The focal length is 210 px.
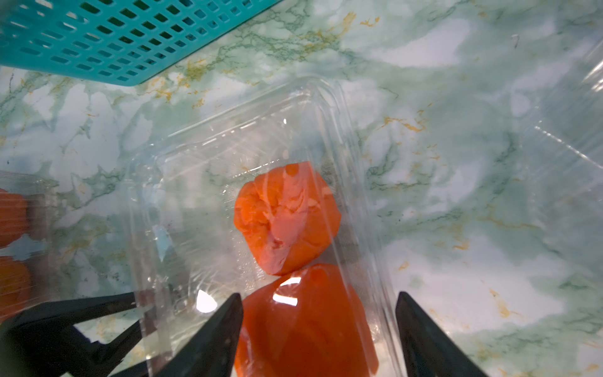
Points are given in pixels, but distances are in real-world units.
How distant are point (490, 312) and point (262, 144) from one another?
0.634 ft

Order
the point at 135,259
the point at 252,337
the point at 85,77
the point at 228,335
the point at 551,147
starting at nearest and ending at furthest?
the point at 228,335 < the point at 252,337 < the point at 551,147 < the point at 85,77 < the point at 135,259

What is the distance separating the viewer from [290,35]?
0.176 meters

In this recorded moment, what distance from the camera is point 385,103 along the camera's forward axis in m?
0.156

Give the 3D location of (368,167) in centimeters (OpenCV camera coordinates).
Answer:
(4.2, -1.2, 15.6)

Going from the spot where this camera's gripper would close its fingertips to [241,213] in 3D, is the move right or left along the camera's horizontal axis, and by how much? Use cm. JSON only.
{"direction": "left", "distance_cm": 4.6}

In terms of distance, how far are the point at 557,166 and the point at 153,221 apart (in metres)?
0.311

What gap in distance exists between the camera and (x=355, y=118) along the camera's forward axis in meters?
0.160

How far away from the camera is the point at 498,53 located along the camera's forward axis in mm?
142

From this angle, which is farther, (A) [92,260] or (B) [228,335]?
(A) [92,260]

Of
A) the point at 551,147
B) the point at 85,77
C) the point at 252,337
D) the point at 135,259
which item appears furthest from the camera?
the point at 135,259

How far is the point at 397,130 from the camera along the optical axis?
153mm

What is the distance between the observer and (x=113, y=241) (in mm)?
205

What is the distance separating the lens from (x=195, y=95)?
0.635 ft

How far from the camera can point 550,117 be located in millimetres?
133

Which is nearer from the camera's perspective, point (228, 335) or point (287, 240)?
point (228, 335)

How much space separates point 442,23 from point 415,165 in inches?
3.83

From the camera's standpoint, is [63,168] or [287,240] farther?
[63,168]

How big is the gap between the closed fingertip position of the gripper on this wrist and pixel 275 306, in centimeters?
2.7

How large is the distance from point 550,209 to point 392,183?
94 mm

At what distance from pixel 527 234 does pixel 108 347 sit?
0.301 meters

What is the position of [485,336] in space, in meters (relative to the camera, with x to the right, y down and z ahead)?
(0.110, 0.091, 0.134)

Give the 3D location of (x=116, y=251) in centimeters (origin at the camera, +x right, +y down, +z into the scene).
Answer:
(-18.9, 6.1, 20.4)

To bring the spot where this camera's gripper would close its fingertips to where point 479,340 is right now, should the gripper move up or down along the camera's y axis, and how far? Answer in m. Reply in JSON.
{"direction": "down", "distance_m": 0.043}

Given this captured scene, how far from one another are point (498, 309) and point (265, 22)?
0.863 ft

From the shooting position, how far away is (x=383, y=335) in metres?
0.148

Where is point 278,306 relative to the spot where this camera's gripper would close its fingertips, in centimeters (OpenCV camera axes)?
(-1.9, 0.9, 1.6)
